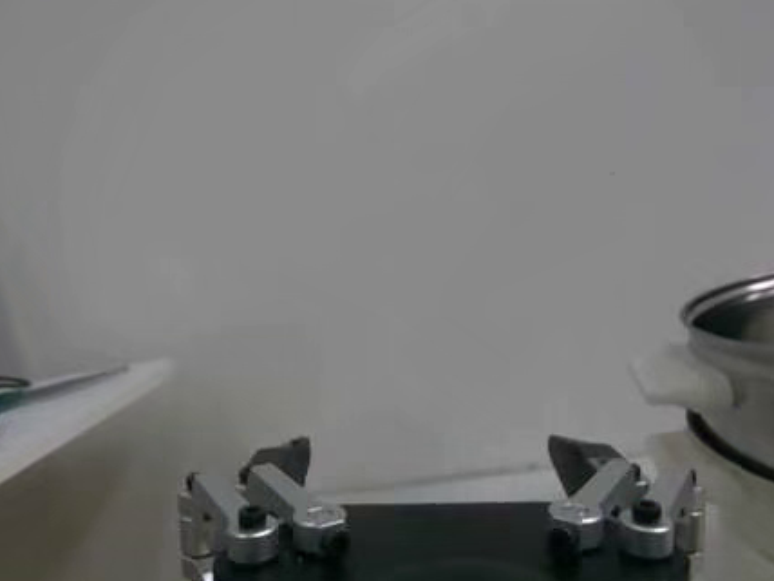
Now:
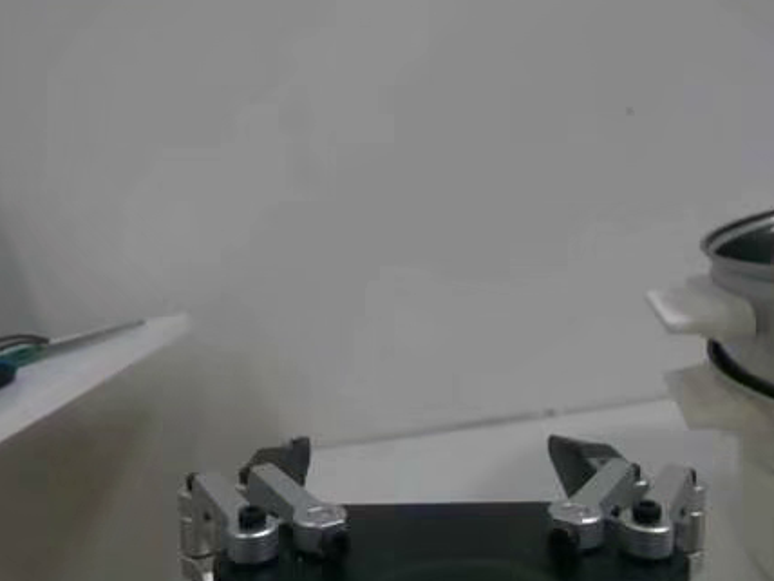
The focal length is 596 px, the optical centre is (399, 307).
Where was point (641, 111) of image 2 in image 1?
[623, 175]
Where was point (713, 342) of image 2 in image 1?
[692, 413]
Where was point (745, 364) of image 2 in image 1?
[723, 434]
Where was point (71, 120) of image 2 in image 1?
[65, 164]
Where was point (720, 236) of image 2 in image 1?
[698, 305]
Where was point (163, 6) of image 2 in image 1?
[163, 59]
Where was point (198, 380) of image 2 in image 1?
[179, 427]
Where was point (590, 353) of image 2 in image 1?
[573, 409]
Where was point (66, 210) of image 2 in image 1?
[54, 253]
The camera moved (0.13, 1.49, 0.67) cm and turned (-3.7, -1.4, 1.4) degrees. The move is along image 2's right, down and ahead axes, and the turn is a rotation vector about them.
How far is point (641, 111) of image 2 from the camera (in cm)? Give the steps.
Same point in image 1: (623, 175)
Lens distortion: small
Without the rotation = (623, 175) rotated by (3.7, 1.4, -1.4) degrees = (640, 127)
Shift in y = 127 − 111 = 16 px
Pixels from centre = 127 − 307 = -180 px
Depth = (focal length × move down − pixels from centre × move ahead) / shift = (596 × 1.49 − (-180) × 0.67) / 16 = (888.04 − (-120.6)) / 16 = 1008.64 / 16 = 63.0 cm
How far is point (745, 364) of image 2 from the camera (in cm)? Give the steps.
Same point in image 1: (723, 434)
Lens distortion: small
Without the rotation = (723, 434) rotated by (3.7, 1.4, -1.4) degrees = (741, 388)
Shift in y = 388 − 364 = 24 px
Pixels from centre = 388 − 307 = 81 px
Depth = (focal length × move down − pixels from centre × move ahead) / shift = (596 × 1.49 − 81 × 0.67) / 24 = (888.04 − 54.27) / 24 = 833.77 / 24 = 34.7 cm
